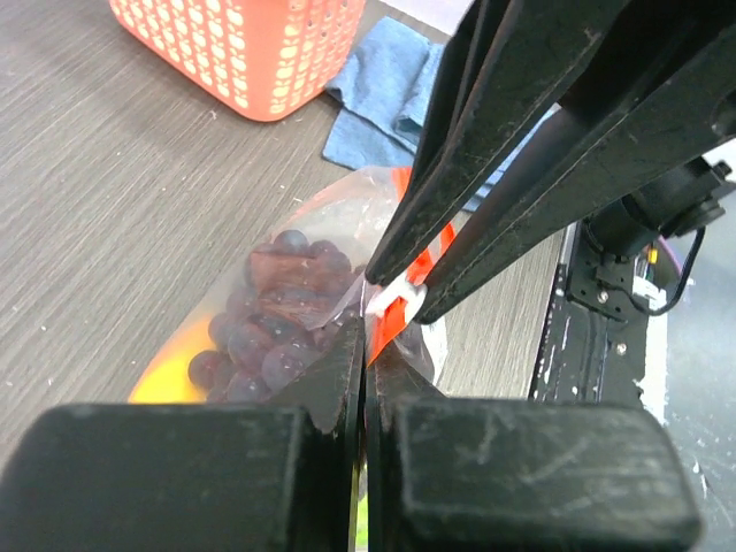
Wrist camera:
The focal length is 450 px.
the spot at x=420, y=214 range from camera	10.1 centimetres.
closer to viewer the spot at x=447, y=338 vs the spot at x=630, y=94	The spot at x=630, y=94.
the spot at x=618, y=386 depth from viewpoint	42.6 centimetres.
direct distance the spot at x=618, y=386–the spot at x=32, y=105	61.4 centimetres.
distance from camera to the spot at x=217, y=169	43.5 centimetres.
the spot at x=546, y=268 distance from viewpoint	47.9 centimetres.
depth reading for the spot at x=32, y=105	41.9 centimetres.
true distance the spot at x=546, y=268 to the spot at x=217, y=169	35.1 centimetres.
